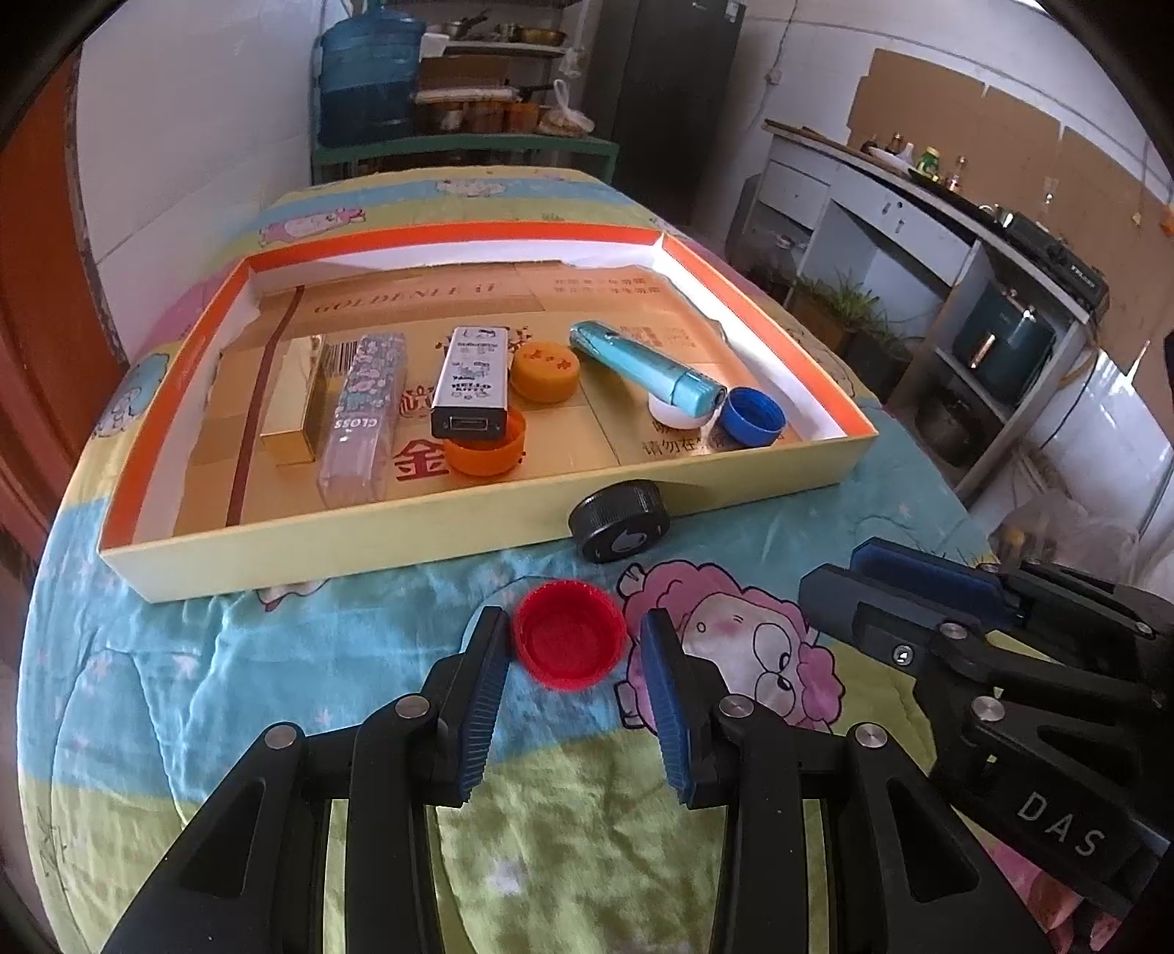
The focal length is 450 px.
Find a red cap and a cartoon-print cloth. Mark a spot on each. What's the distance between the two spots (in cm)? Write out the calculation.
Red cap: pixel (569, 627), depth ≈ 12.3 cm
Cartoon-print cloth: pixel (572, 849), depth ≈ 8.9 cm
Offset in the image plane ≈ 5.2 cm
Depth offset = 12.3 − 8.9 = 3.4 cm
Straight-line distance = √(offset in the image plane² + depth offset²) = √(5.2² + 3.4²) = 6.2 cm
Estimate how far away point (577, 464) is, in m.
0.170
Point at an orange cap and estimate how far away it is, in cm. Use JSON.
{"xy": [544, 372], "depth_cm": 18.0}
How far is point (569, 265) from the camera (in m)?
0.288
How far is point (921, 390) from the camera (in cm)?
99.8
